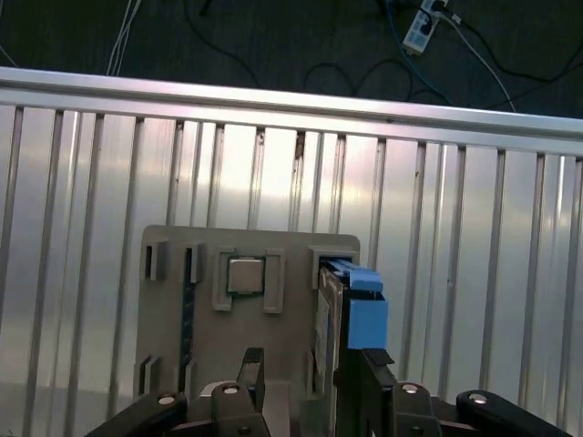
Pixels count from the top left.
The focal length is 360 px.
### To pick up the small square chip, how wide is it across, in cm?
around 3.2 centimetres

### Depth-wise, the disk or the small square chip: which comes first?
the disk

